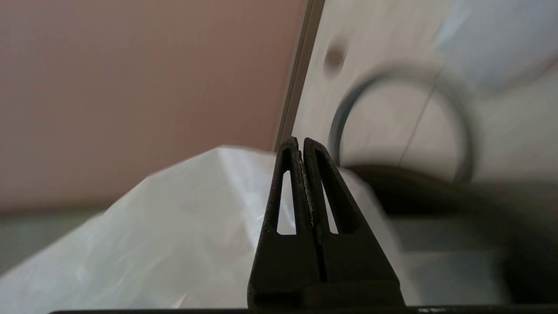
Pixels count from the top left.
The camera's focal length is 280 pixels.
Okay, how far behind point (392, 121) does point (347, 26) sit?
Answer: approximately 0.081 m
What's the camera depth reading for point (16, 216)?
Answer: approximately 0.508 m
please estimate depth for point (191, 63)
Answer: approximately 0.542 m
